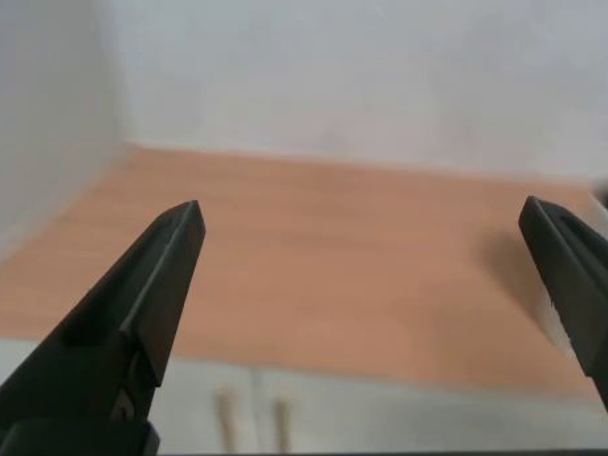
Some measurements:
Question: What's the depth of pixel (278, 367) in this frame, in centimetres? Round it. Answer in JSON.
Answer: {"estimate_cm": 52}

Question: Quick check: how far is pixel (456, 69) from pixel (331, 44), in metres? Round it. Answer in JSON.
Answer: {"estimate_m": 0.26}

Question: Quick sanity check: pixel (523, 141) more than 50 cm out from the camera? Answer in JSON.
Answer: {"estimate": true}

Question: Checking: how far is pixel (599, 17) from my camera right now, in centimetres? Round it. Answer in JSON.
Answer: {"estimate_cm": 78}

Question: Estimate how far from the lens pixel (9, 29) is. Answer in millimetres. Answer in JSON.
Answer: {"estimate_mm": 700}

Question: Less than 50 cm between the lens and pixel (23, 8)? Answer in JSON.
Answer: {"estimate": false}

